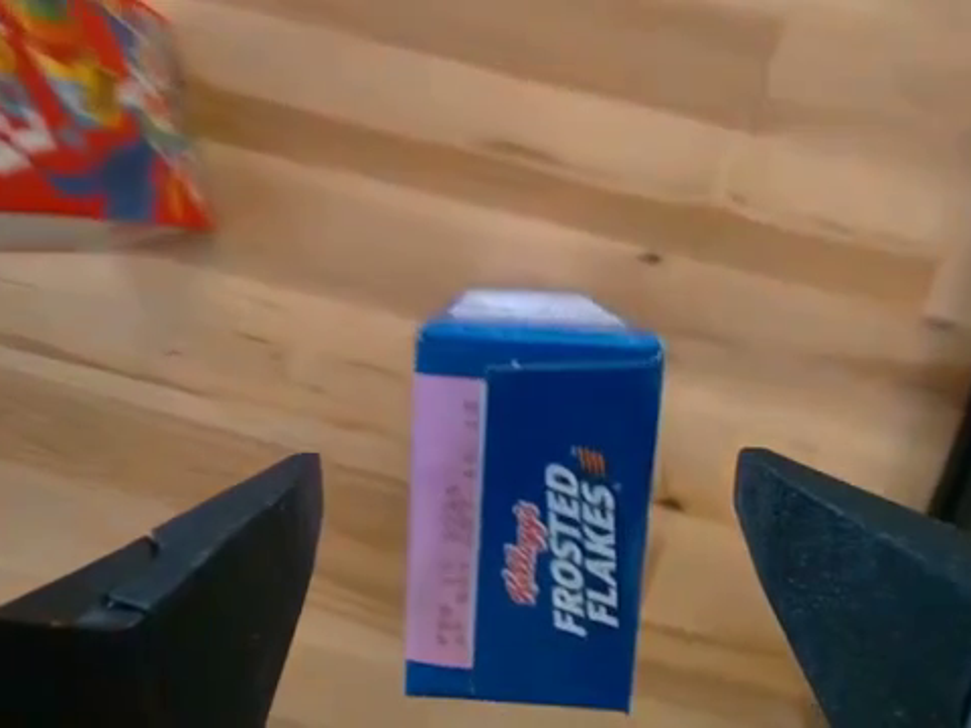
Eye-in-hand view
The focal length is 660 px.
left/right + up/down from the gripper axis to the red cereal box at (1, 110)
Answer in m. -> Move the gripper 0.109 m left and 0.058 m up.
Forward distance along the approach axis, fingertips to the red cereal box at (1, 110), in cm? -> About 4.8 cm.
